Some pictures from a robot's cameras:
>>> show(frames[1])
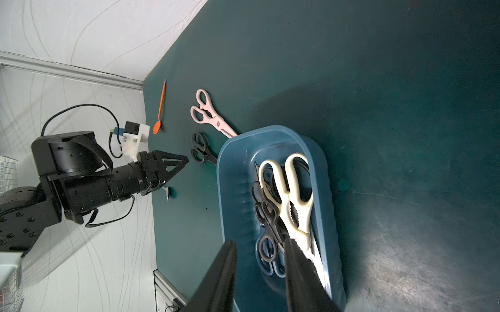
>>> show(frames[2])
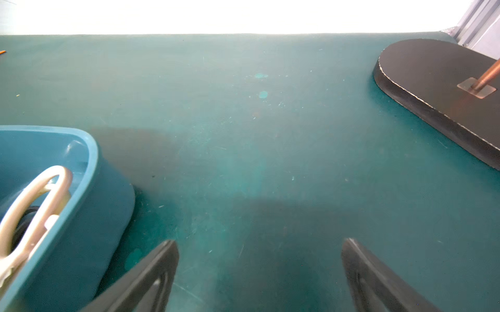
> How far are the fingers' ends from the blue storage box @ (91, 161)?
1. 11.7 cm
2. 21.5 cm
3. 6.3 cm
1. 11.7 cm
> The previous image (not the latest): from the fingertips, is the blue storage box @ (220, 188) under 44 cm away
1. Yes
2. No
1. Yes
